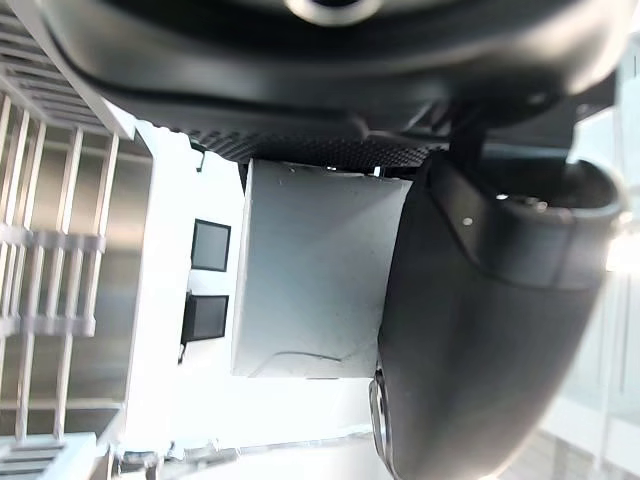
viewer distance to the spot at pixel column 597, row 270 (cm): 4.3
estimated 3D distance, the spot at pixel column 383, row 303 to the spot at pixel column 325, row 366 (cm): 2.4
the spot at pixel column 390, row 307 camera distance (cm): 7.3
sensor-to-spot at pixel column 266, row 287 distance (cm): 7.7
